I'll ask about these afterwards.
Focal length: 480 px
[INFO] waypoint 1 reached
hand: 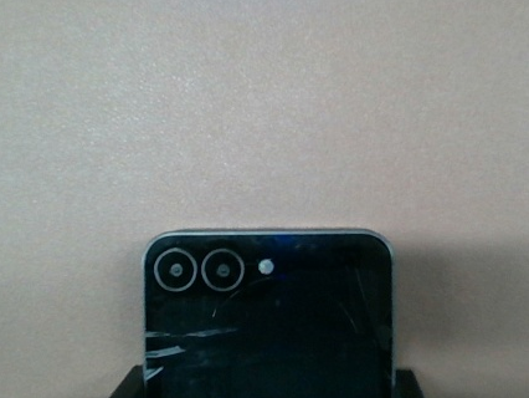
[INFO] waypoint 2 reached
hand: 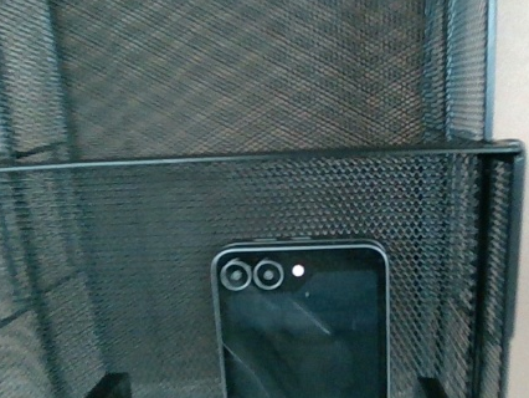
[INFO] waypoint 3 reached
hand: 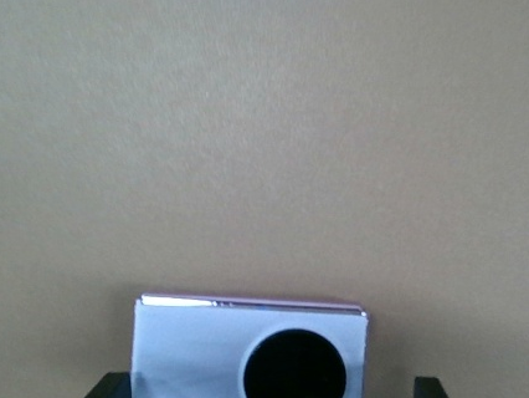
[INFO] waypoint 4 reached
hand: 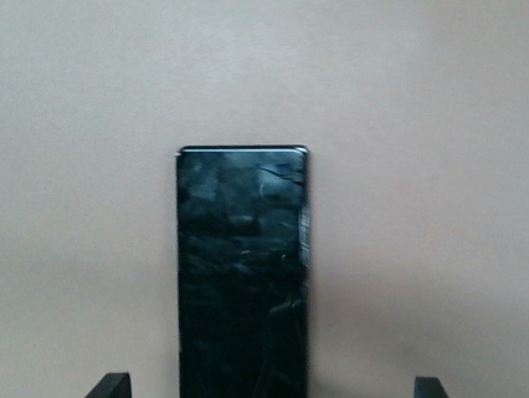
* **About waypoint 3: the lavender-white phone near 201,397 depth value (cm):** 15
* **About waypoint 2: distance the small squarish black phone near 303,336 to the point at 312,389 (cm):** 3
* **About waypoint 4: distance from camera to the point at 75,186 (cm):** 28
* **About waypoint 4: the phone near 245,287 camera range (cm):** 26
